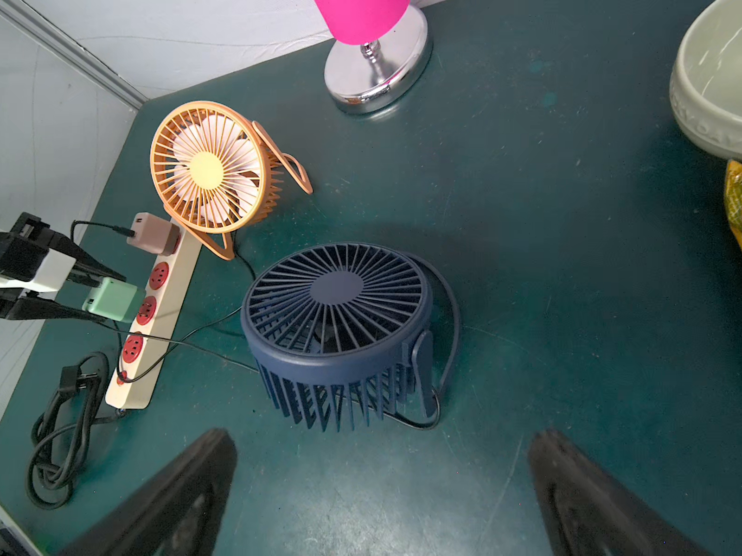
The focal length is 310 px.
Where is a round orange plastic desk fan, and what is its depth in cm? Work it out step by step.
Position in the image: (210, 169)
Edge pixels: (174, 219), (264, 129)
Size in pixels = sqrt((264 - 174)^2 + (219 - 129)^2) = 127 px
Actual size ≈ 14.1 cm
Depth = focal length * actual size / size in pixels = 310 * 14.1 / 127 = 34.4 cm
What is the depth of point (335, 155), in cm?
40.7
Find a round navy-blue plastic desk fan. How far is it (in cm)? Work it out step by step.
Position in the image: (334, 307)
Edge pixels: (248, 343), (431, 331)
Size in pixels = sqrt((431 - 248)^2 + (343 - 331)^2) = 183 px
Actual size ≈ 11.2 cm
Depth = focal length * actual size / size in pixels = 310 * 11.2 / 183 = 19.0 cm
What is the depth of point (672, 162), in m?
0.244
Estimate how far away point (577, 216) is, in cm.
26.0
